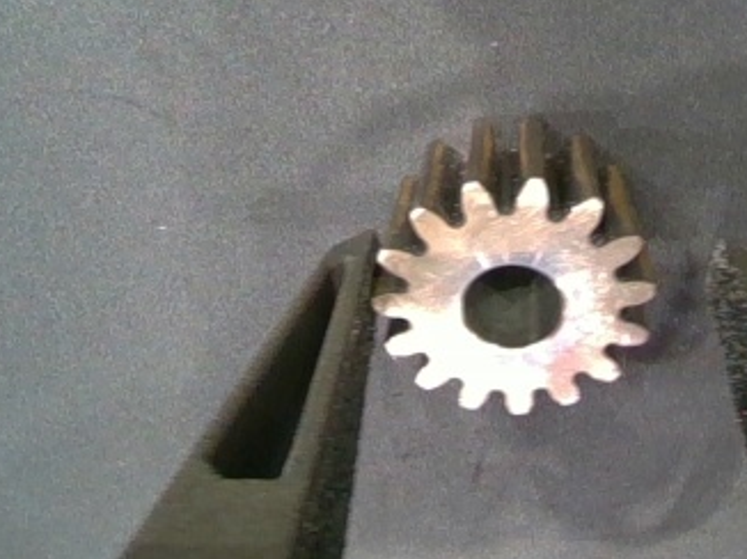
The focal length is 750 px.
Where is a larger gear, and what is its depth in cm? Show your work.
Position in the image: (521, 239)
Edges: (374, 305), (638, 236)
Size in pixels = sqrt((638 - 374)**2 + (305 - 236)**2) = 273 px
True size ~ 4.1 cm
Depth = focal length * true size / size in pixels = 750 * 4.1 / 273 = 11.3 cm
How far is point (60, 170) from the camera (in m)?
0.128
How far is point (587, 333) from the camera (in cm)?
11.8
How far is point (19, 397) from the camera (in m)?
0.156
